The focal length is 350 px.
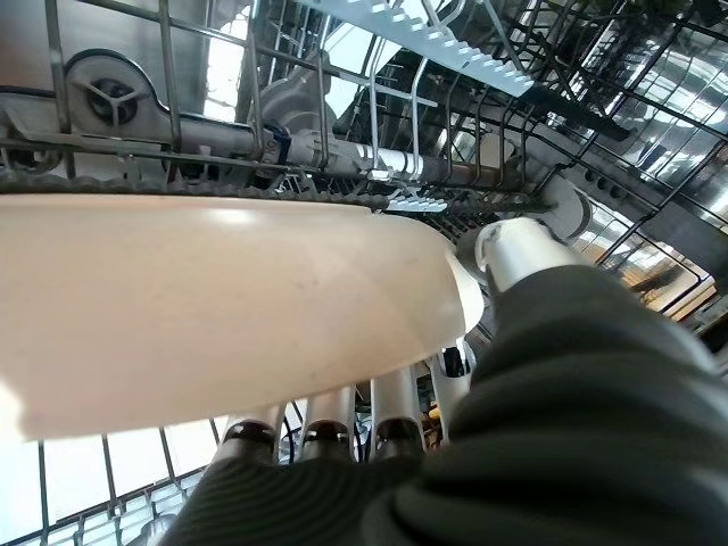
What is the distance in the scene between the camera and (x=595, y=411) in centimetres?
4.2

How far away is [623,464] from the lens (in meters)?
0.04

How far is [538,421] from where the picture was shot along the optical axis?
45mm

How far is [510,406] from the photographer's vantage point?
0.154 ft

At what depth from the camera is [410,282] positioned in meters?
0.10

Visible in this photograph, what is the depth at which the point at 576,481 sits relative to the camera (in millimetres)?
38

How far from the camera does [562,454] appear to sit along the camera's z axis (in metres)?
0.04

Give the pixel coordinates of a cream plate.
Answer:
[216, 306]

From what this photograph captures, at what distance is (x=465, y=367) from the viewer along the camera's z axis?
0.349 ft
